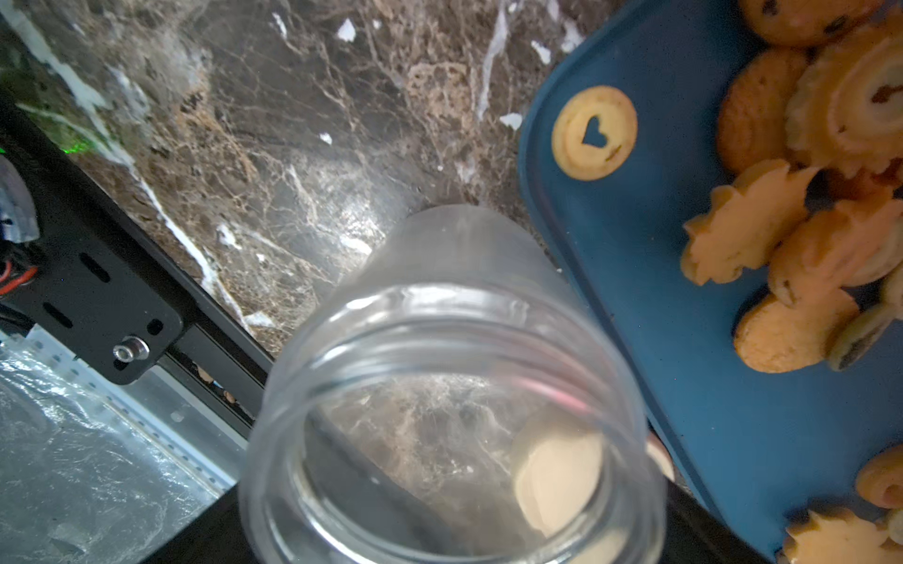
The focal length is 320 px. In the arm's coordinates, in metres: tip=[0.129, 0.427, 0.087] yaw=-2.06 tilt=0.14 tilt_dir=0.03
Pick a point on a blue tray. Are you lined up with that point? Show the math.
Blue tray: pixel (769, 439)
Where the gripper would land: (458, 350)
Error right in the image ≈ 0.161 m
Error up in the image ≈ -0.040 m
Image right, in the arm's axes = (cos(yaw), sin(yaw)) = (cos(-2.06), sin(-2.06)) = (-0.470, -0.883)
Image up, in the arm's axes = (-sin(yaw), cos(yaw)) = (0.883, -0.470)
Move = error right × image right + error up × image up = 0.161 × (-0.470, -0.883) + (-0.040) × (0.883, -0.470) = (-0.111, -0.123) m
New position = tip + move = (0.129, 0.427) + (-0.111, -0.123) = (0.018, 0.304) m
Distance to move = √((-0.111)² + (-0.123)²) = 0.166 m
Lined up (within 0.02 m)? 0.166 ≥ 0.02, so no
